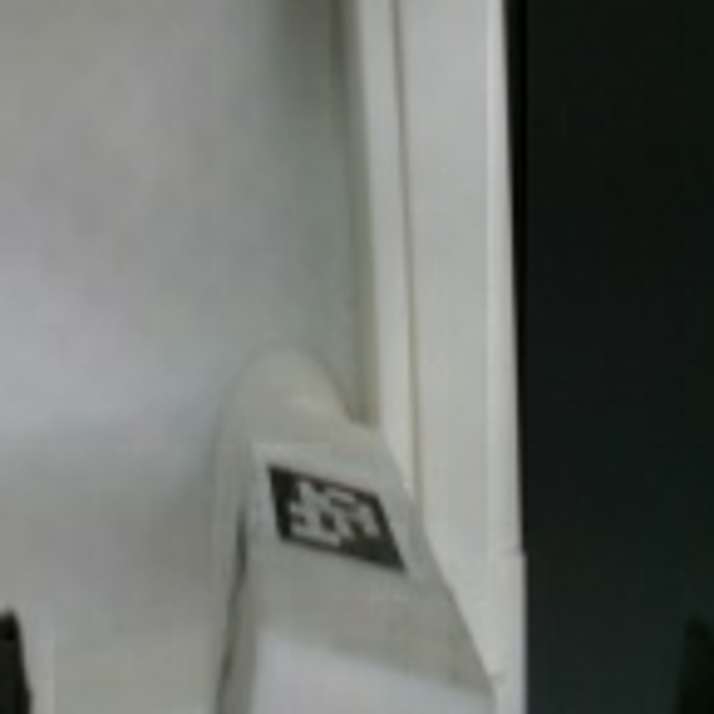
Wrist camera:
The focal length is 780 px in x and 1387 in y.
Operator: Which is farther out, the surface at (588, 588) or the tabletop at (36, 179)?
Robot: The surface at (588, 588)
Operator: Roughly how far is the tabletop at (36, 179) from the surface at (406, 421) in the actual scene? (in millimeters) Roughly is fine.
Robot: 85 mm
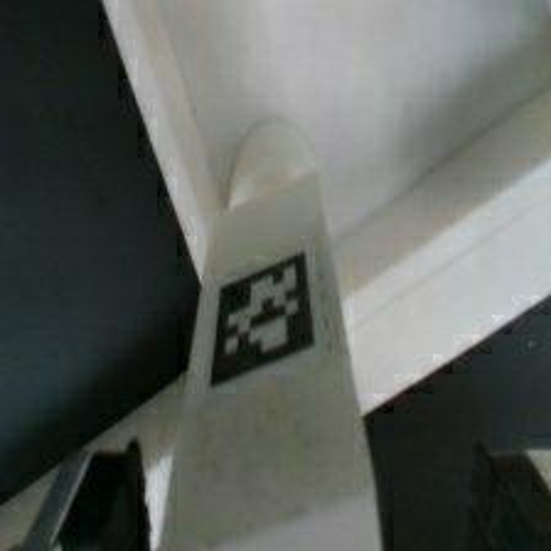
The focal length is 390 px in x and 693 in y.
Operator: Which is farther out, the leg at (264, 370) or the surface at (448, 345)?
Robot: The surface at (448, 345)
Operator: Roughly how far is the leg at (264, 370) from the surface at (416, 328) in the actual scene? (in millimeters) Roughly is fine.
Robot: 76 mm
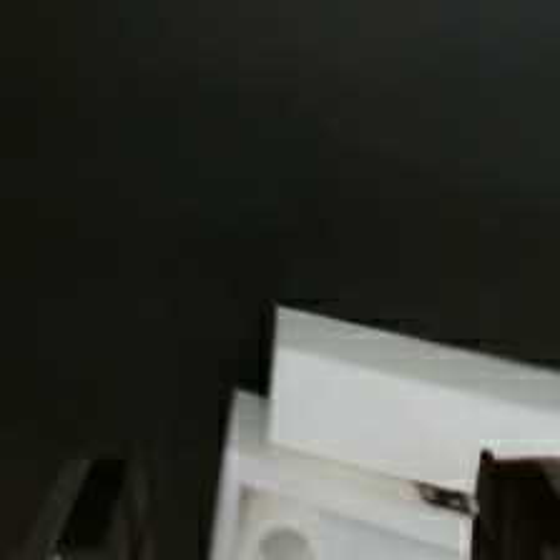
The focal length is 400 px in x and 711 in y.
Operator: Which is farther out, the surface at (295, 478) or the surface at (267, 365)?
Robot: The surface at (267, 365)
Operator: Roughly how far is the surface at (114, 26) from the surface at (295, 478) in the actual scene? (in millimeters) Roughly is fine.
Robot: 112 mm
